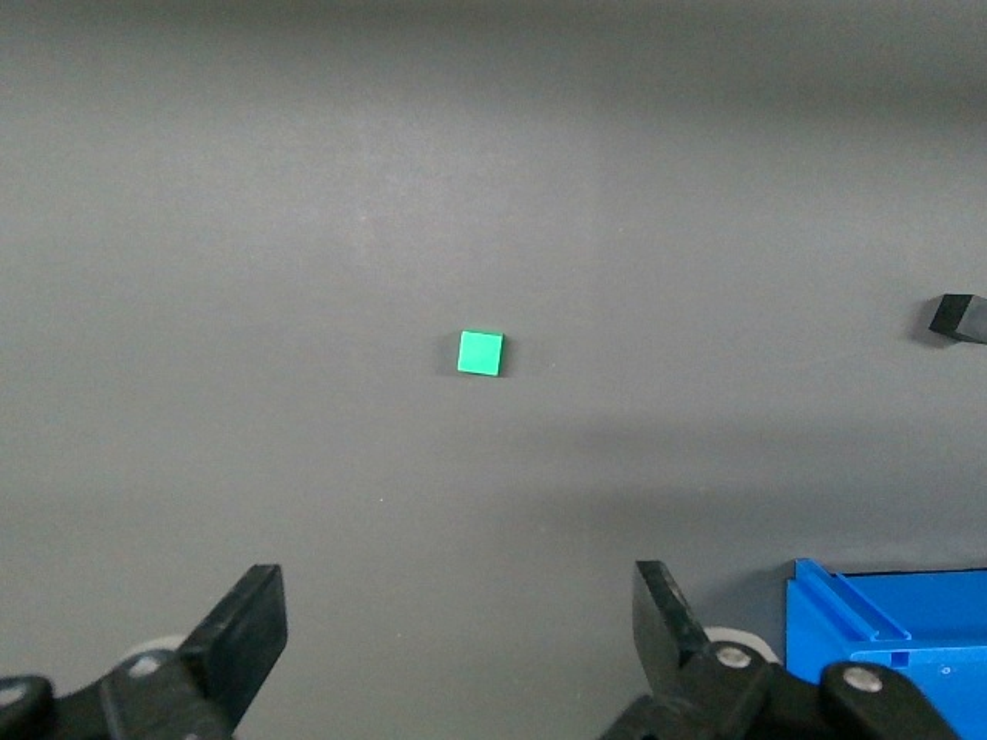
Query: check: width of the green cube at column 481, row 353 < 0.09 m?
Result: Yes
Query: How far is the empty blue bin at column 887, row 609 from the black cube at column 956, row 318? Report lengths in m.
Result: 0.258 m
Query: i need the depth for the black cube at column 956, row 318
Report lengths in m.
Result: 0.508 m
